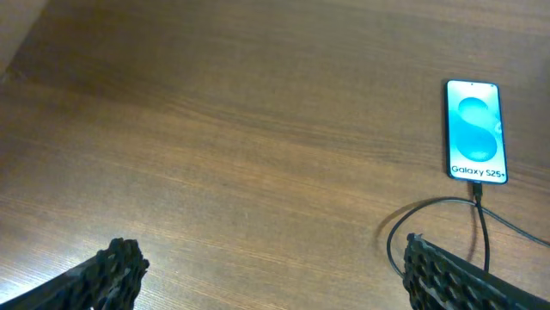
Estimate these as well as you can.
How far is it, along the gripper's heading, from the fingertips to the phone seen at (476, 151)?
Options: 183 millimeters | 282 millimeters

282 millimeters

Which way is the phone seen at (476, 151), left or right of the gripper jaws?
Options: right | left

right

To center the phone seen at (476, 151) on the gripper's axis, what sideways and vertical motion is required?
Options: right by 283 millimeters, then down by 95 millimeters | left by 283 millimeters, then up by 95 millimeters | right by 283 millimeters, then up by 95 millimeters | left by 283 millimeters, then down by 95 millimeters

right by 283 millimeters, then down by 95 millimeters

